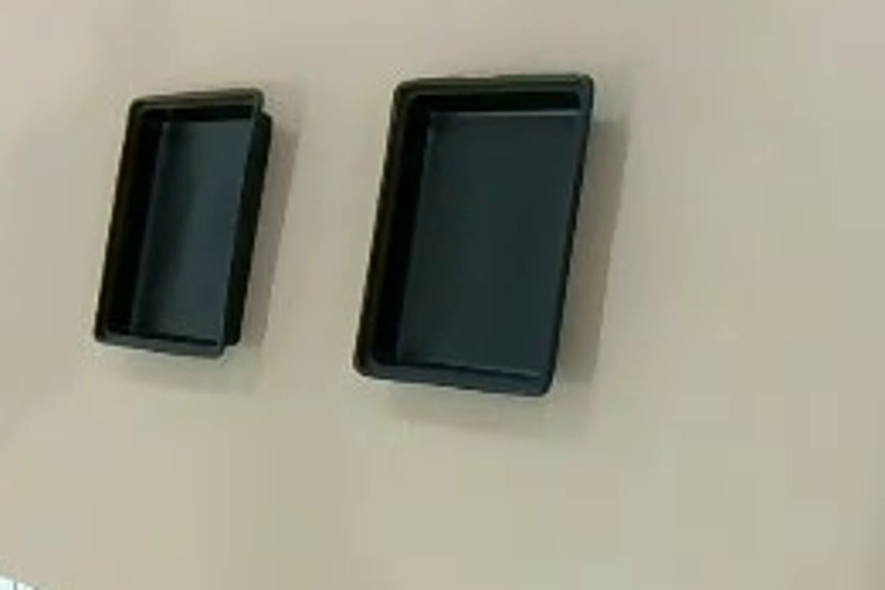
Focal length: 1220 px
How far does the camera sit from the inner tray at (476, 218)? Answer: approx. 29.3in
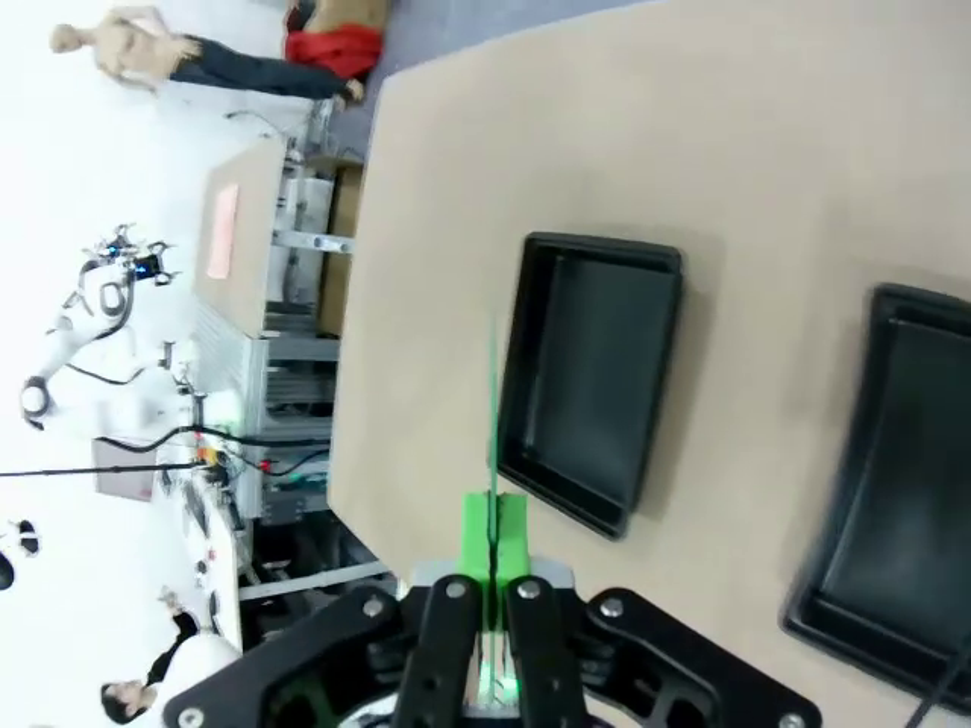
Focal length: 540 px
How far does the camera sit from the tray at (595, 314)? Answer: approx. 15.2in
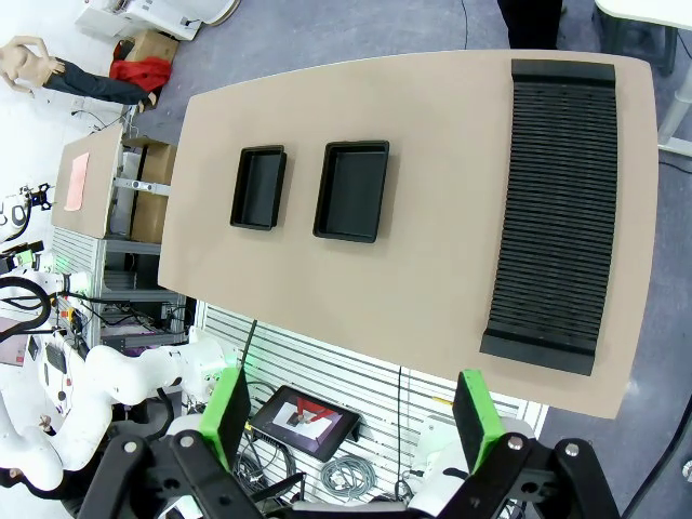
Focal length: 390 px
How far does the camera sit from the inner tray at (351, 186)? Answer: approx. 29.4in
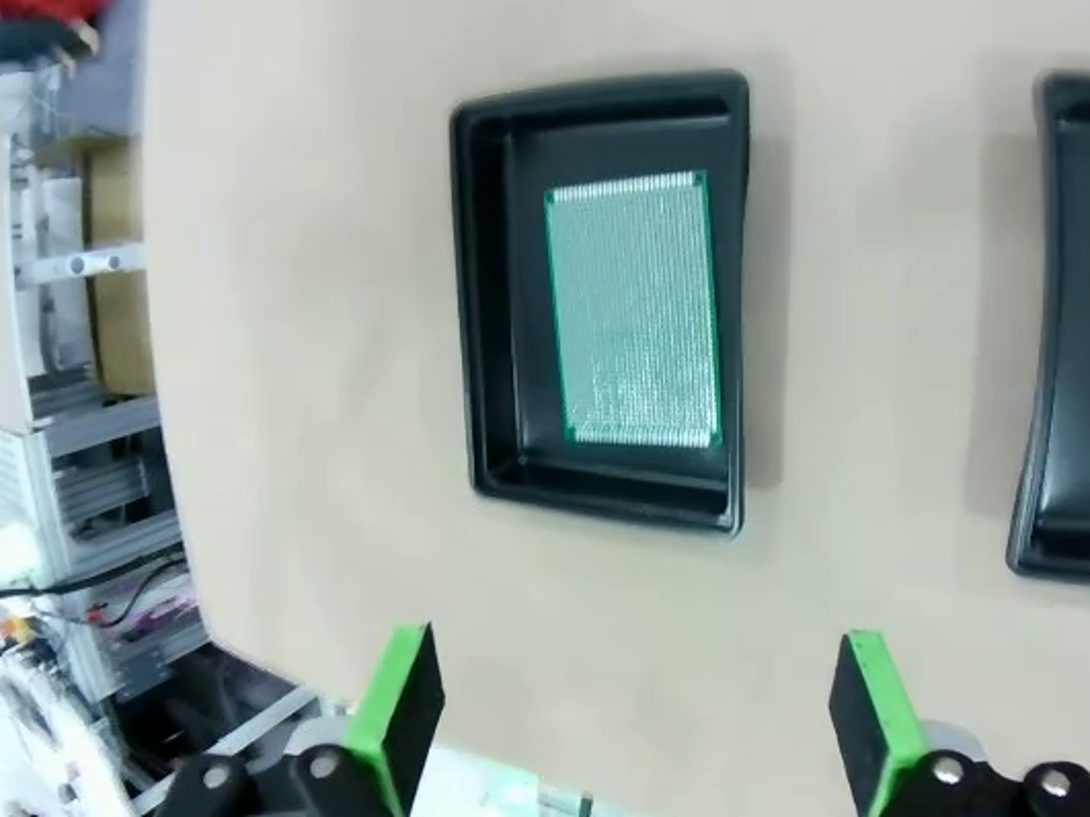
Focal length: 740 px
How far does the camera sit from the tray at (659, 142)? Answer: approx. 11.9in
